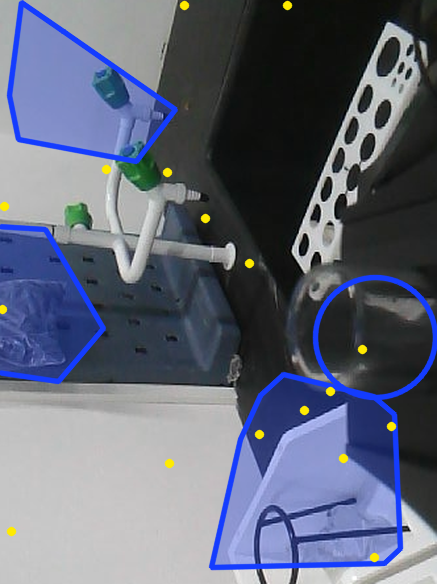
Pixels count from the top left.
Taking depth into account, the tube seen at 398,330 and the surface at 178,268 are 1044 millimetres apart.
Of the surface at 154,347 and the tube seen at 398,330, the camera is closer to the tube seen at 398,330.
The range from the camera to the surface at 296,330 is 110 millimetres.
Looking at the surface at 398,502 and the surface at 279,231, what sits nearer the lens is the surface at 398,502.
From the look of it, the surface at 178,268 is 1134 millimetres from the camera.
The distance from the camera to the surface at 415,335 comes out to 95 millimetres.
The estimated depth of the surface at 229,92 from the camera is 1111 millimetres.
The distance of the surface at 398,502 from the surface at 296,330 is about 448 millimetres.
